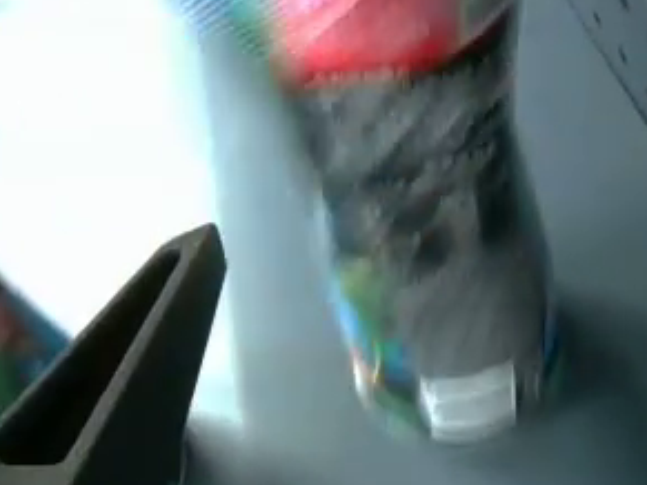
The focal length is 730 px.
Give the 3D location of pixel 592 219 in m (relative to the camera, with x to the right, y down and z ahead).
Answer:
(0.099, -0.009, 0.256)

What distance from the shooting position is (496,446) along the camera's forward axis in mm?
214

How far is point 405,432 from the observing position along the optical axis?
225 mm

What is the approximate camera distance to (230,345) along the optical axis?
26.2 cm

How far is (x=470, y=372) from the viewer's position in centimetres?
17.4

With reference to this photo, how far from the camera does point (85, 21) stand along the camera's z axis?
0.41m

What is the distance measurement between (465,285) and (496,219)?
0.051ft

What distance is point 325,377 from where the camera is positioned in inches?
9.59

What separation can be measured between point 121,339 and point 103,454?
0.065 feet

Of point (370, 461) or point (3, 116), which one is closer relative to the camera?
point (370, 461)

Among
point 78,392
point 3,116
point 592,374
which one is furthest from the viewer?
point 3,116

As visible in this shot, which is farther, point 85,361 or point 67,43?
point 67,43

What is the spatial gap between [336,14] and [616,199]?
18.6 cm

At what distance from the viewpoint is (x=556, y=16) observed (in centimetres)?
32.8

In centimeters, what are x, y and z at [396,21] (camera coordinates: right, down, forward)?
(1.1, -3.2, 10.7)

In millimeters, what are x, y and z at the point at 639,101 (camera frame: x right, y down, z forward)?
(126, -57, 277)

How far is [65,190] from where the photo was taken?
33.5 cm

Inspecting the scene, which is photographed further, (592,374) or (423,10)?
(592,374)

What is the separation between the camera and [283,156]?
0.31 m

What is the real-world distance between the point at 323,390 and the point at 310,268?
2.03 inches

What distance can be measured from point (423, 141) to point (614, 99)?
0.20m

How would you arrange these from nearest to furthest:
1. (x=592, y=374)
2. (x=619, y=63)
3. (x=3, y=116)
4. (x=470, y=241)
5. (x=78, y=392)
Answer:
(x=78, y=392), (x=470, y=241), (x=592, y=374), (x=619, y=63), (x=3, y=116)

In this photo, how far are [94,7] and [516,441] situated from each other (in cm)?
32.4
